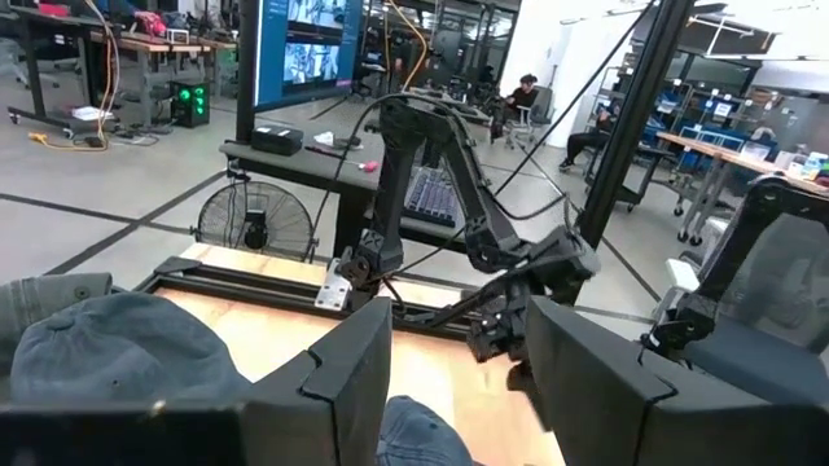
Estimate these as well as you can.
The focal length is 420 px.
**Question:** The cap at x=421, y=442: does the gripper go up or down in its camera picture to point straight at it?
**Answer:** down

**Question:** Checking: how far is the hat at x=122, y=348 from my camera right now? [cm] Leave out the unit.
**Answer:** 29.2

**Question:** Horizontal alignment with the hat at x=122, y=348 requires moving which way, left or right?
**Answer:** left

